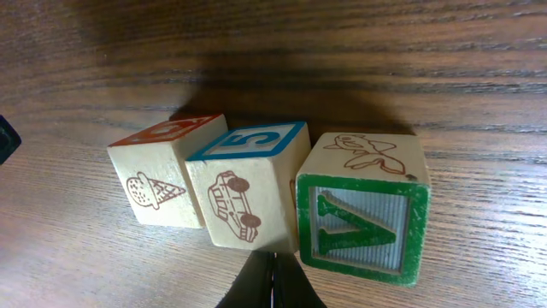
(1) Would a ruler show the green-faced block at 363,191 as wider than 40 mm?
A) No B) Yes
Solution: A) No
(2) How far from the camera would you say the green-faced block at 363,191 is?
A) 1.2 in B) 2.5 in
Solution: B) 2.5 in
